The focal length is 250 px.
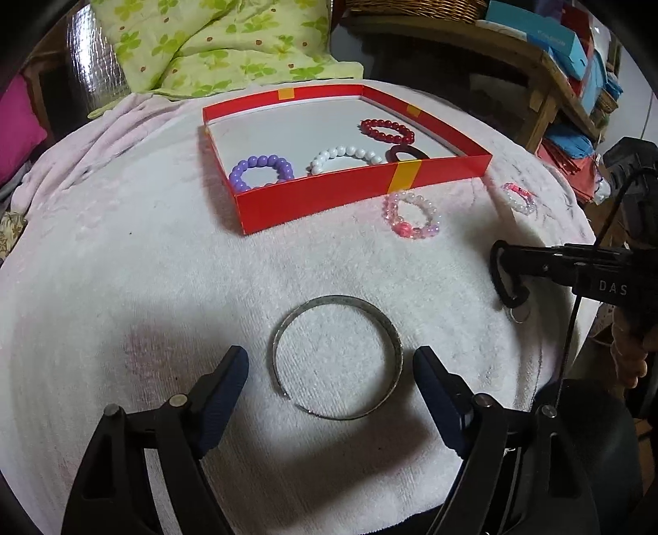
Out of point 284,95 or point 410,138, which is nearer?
point 410,138

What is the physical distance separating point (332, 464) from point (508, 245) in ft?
0.618

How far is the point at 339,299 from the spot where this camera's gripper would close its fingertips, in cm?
2.7

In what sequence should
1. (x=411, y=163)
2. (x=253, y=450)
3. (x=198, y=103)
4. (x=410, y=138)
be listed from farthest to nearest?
(x=198, y=103) > (x=410, y=138) > (x=411, y=163) > (x=253, y=450)

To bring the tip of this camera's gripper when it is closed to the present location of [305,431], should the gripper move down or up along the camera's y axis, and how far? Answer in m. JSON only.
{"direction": "down", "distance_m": 0.032}

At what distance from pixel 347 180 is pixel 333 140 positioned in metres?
0.109

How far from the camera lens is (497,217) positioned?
0.611 feet

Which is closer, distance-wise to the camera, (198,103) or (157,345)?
(157,345)

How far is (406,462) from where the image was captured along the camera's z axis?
0.091m

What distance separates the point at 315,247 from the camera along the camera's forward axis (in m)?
0.154

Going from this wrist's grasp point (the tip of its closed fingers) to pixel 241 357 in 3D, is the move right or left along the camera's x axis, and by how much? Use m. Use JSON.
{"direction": "left", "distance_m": 0.039}

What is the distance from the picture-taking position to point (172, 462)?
4.4 centimetres

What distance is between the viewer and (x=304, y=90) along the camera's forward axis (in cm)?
30.4

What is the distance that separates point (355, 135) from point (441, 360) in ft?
0.780

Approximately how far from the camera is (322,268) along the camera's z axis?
145mm

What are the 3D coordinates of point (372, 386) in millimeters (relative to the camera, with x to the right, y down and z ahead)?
(21, 49, 111)

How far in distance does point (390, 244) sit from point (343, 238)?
31 mm

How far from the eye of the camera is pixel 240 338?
0.120m

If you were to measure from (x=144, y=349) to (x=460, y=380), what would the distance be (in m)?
0.157

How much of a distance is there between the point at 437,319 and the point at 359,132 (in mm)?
224

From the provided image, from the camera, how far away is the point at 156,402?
0.096 metres

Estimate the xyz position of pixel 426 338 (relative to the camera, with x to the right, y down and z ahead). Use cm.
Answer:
(5.2, 3.0, 12.4)

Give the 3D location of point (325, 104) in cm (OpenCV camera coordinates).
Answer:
(-0.5, -26.5, 30.8)

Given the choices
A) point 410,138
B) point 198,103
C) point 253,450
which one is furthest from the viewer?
point 198,103

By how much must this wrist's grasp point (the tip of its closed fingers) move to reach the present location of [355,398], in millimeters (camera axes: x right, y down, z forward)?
(13, 19, -23)

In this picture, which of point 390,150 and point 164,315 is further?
point 390,150

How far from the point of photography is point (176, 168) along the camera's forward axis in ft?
0.706
